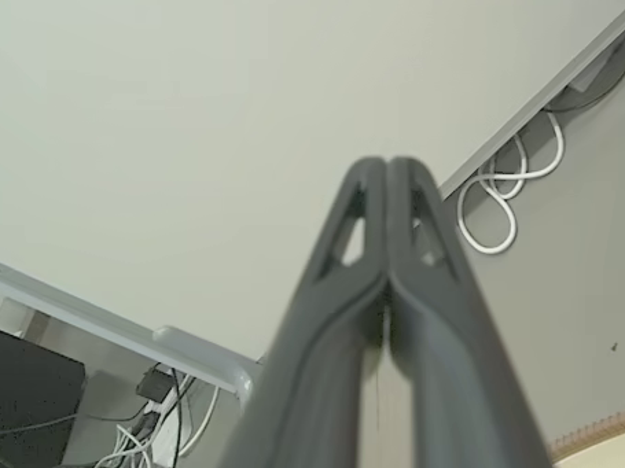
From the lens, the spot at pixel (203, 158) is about 85.7 cm away.
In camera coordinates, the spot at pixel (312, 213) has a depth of 91.1 cm.
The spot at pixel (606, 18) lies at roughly 71.9 cm from the camera.
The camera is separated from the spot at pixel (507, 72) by 76.8 cm.
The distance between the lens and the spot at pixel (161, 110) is 81.0 cm.
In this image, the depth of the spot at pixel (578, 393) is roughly 65.5 cm.
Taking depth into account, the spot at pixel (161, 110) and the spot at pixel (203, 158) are 8.3 cm apart.
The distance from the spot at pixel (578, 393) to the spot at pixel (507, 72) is 36.9 cm.
